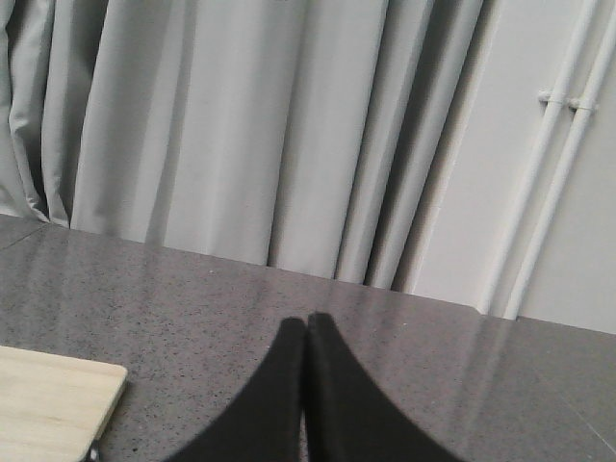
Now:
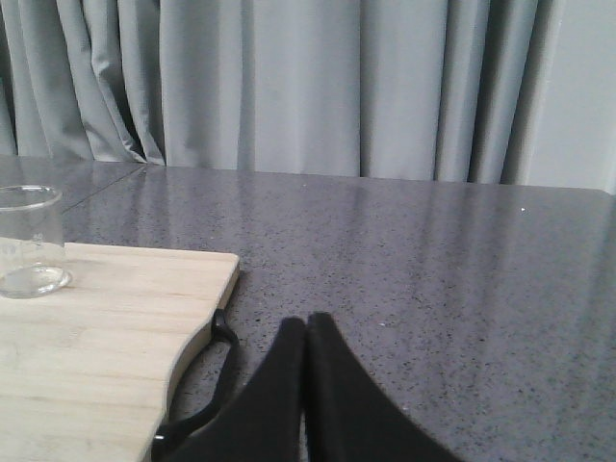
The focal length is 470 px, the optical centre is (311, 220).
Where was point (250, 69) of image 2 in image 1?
[175, 149]
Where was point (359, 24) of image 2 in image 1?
[284, 130]
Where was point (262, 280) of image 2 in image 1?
[147, 396]
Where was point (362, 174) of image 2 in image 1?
[269, 263]
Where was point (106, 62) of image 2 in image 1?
[25, 120]
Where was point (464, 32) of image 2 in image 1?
[375, 155]
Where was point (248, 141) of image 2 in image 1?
[162, 214]
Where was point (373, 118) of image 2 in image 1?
[287, 214]
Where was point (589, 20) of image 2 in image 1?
[477, 165]
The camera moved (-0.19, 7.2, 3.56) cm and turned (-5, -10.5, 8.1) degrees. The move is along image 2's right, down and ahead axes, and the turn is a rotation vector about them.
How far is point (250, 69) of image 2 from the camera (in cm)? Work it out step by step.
In image 1: (175, 149)
Lens distortion: small
With the camera's turn undone = (175, 149) rotated by (5, 10.5, -8.1) degrees = (252, 123)
Shift in y = 123 − 69 = 54 px
Pixels from centre = 123 − 220 = -97 px
Depth = (focal length × move down − pixels from centre × move ahead) / shift = (470 × 7.2 − (-97) × 3.56) / 54 = (3384 − (-345.32)) / 54 = 3729.32 / 54 = 69.1 cm
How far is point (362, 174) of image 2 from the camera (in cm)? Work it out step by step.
In image 1: (269, 263)
Lens distortion: small
With the camera's turn undone = (269, 263) rotated by (5, 10.5, -8.1) degrees = (359, 221)
Shift in y = 221 − 174 = 47 px
Pixels from centre = 221 − 220 = 1 px
Depth = (focal length × move down − pixels from centre × move ahead) / shift = (470 × 7.2 − 1 × 3.56) / 47 = (3384 − 3.56) / 47 = 3380.44 / 47 = 71.9 cm
